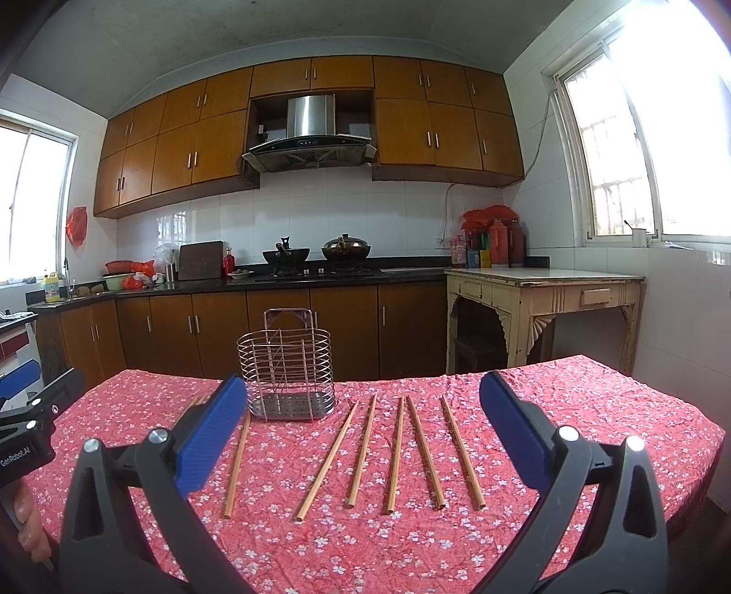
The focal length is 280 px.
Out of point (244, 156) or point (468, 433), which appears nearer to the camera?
point (468, 433)

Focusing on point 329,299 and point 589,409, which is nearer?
point 589,409

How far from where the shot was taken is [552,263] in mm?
1540

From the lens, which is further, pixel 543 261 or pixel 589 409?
pixel 543 261

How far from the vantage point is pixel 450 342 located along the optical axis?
1.511 meters

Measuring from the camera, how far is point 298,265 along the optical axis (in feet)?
5.717

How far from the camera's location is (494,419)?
92 mm

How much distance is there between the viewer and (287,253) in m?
1.630

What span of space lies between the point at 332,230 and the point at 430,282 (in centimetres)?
87.5

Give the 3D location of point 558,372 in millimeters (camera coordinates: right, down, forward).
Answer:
(434, 166, 503)

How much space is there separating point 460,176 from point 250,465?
6.912 ft

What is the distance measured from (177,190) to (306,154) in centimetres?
98.9

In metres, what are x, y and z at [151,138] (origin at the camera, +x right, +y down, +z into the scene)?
(-1.690, -1.269, 1.471)

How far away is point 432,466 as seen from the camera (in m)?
0.285

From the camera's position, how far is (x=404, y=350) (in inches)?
63.12

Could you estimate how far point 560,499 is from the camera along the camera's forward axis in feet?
0.134

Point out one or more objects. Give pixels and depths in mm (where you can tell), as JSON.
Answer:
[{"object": "basket", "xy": [286, 368]}, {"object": "cream side table", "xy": [544, 293], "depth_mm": 768}, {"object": "chopsticks", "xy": [398, 453], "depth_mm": 318}]

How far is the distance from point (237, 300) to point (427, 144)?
1.542 m
